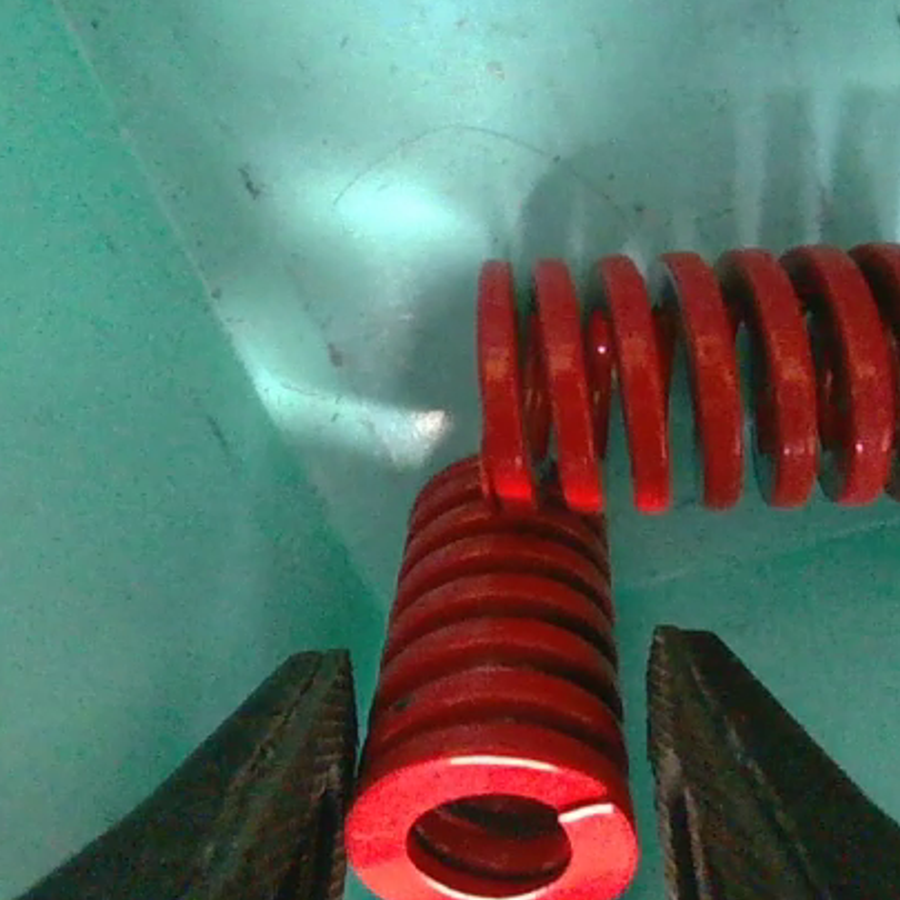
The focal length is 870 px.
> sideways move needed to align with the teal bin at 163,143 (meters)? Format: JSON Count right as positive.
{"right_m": -0.040}
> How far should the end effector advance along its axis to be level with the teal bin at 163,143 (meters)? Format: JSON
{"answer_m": 0.035}
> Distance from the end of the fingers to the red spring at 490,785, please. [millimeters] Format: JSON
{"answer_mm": 15}
